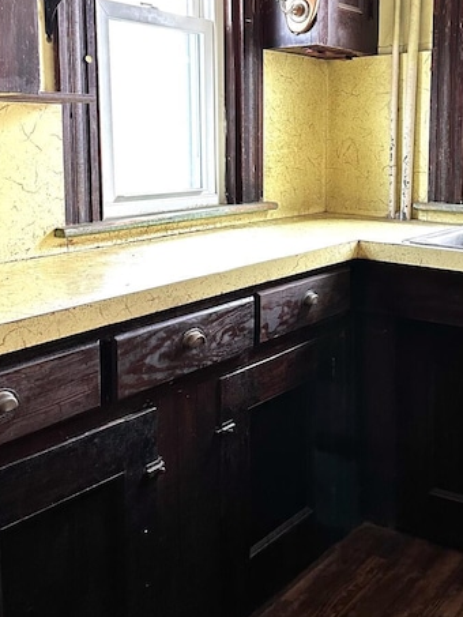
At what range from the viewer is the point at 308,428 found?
2.23 m

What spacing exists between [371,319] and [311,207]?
799mm

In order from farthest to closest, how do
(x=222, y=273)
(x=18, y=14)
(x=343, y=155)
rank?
(x=343, y=155) → (x=222, y=273) → (x=18, y=14)

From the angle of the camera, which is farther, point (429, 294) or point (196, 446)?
point (429, 294)

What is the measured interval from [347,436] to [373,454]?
13cm

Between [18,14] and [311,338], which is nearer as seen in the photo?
[18,14]

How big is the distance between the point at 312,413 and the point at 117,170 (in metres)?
0.89

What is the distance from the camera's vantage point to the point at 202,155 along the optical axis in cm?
256

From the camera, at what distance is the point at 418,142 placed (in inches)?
111

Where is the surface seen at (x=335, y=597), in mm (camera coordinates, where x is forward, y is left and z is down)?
(2192, -284, 776)

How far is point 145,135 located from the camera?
234 cm

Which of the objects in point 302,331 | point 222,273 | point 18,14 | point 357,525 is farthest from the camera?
point 357,525

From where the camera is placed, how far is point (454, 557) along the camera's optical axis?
237cm

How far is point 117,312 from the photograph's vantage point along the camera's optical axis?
4.96 feet

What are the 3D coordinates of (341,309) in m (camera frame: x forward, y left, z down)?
(2.25, -0.32, 0.00)

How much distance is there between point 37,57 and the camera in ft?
5.01

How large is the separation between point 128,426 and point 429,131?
1.73m

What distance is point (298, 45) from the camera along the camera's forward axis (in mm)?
2529

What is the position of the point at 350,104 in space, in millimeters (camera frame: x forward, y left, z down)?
(2948, -461, -791)

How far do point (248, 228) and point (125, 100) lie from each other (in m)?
0.59

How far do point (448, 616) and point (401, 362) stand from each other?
68cm

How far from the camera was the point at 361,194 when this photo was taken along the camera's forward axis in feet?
9.77
